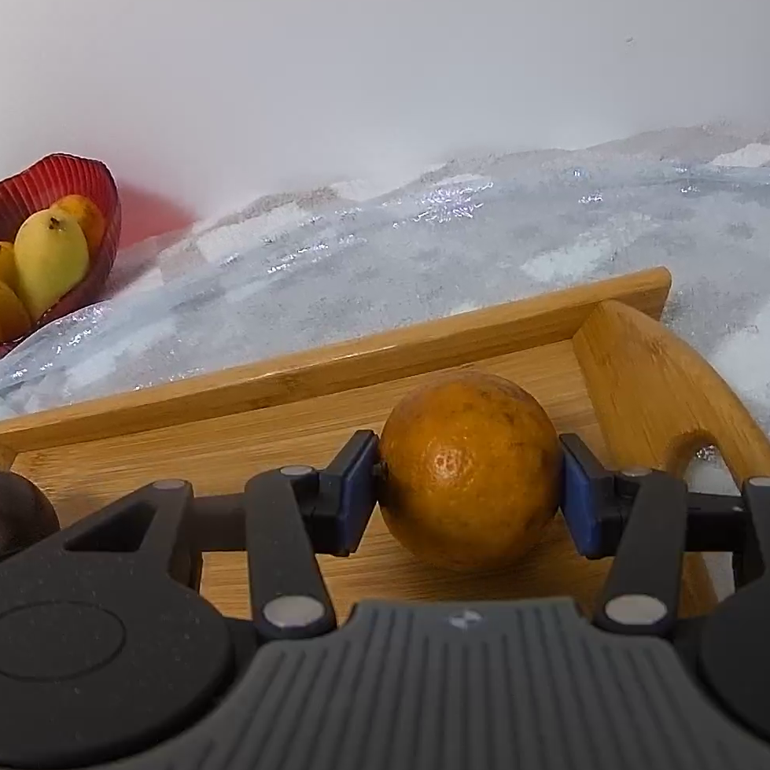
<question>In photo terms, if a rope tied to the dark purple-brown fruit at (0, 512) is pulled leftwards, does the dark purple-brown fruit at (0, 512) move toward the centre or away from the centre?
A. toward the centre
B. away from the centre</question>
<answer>B.</answer>
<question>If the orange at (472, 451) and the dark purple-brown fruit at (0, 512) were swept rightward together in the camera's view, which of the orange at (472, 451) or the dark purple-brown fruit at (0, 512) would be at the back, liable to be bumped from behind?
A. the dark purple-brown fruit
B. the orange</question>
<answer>A.</answer>
